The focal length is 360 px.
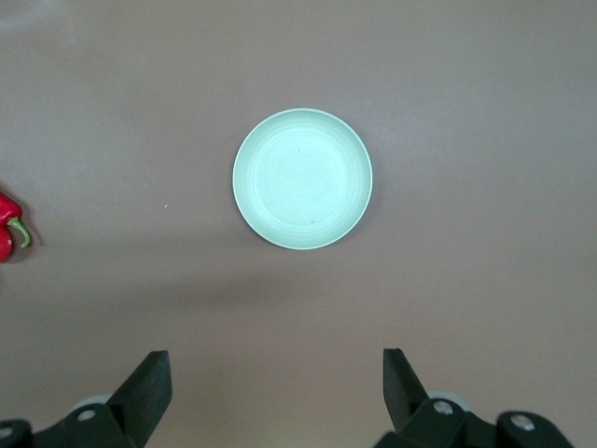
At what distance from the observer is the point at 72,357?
2.144ft

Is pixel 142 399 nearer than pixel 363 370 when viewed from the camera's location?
Yes

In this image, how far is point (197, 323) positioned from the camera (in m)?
0.637

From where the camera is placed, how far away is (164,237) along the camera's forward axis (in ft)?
2.037

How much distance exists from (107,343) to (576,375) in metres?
0.838

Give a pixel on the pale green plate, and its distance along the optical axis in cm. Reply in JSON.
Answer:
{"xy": [302, 179], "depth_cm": 59.8}

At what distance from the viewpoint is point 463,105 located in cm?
58.0

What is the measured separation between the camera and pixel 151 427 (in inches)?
5.15

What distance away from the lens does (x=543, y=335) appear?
2.044 ft

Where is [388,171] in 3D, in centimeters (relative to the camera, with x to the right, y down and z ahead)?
(14.5, -9.0, 59.7)

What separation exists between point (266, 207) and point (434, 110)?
1.037 ft

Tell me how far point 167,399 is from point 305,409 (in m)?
0.574

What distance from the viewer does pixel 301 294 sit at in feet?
2.054

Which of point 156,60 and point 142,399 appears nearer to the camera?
point 142,399

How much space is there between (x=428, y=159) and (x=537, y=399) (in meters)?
0.471

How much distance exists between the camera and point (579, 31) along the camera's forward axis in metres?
0.561

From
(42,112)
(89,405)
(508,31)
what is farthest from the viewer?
(42,112)

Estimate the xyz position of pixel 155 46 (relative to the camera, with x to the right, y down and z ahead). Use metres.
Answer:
(-0.237, -0.292, 0.583)

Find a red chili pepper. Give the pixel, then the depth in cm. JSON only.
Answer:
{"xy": [10, 221], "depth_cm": 60.6}
